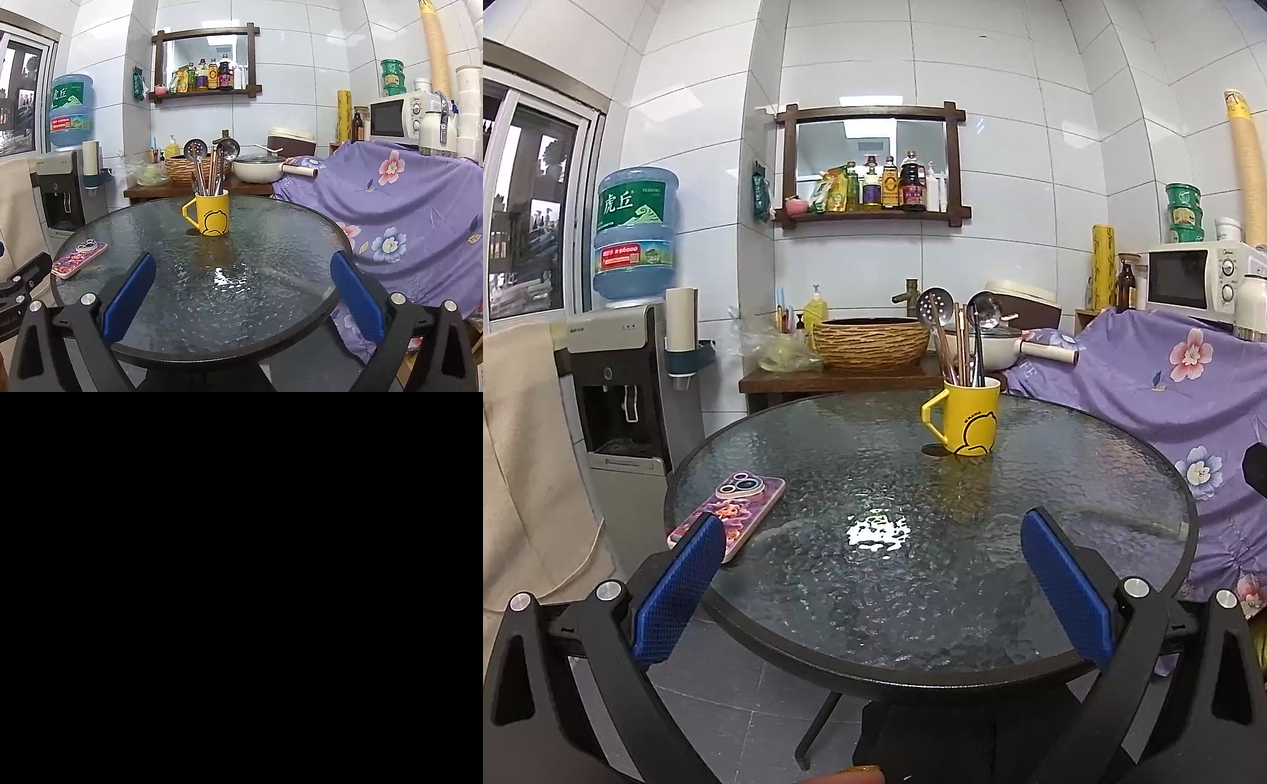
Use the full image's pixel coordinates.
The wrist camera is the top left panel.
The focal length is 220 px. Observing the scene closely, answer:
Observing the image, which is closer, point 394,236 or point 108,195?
point 394,236

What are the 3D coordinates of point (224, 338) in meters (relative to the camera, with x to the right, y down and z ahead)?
(-0.021, 0.183, 0.237)

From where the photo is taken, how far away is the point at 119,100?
98.8 centimetres

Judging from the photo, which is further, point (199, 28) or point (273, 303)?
point (199, 28)

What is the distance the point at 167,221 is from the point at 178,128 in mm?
978

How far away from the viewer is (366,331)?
0.216ft

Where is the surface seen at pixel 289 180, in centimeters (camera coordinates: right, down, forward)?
(23.5, -7.3, 106.5)

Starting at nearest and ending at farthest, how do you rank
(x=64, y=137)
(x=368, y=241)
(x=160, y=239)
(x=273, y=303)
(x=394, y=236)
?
1. (x=273, y=303)
2. (x=160, y=239)
3. (x=394, y=236)
4. (x=368, y=241)
5. (x=64, y=137)

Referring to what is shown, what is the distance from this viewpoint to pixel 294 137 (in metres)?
1.23

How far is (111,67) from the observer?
929 mm

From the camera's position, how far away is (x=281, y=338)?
235 mm

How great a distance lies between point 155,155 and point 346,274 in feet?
4.96

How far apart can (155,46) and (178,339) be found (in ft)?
5.67

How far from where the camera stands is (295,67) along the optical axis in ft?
4.34

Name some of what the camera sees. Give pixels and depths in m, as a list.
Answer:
- ladle (229, 149): 0.610 m
- purple flowered cloth (420, 208): 0.544 m
- slotted spoon (193, 149): 0.586 m

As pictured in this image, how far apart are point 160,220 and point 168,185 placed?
0.51 metres

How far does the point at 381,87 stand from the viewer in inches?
39.48

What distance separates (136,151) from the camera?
121.3cm
